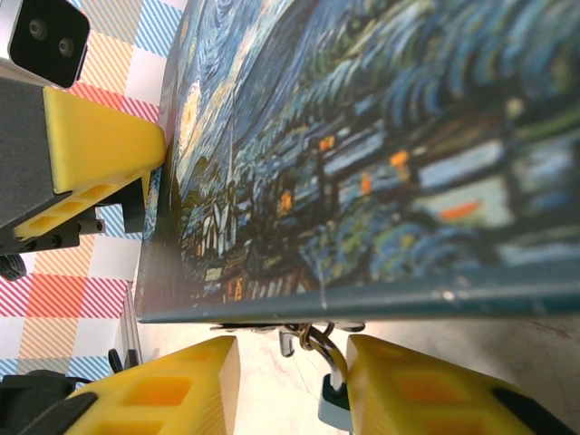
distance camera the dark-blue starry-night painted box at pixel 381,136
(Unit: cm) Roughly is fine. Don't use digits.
Four centimetres.
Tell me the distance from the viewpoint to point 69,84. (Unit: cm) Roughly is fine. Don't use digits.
Nineteen centimetres.
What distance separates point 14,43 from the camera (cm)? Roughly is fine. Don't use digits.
Sixteen centimetres.
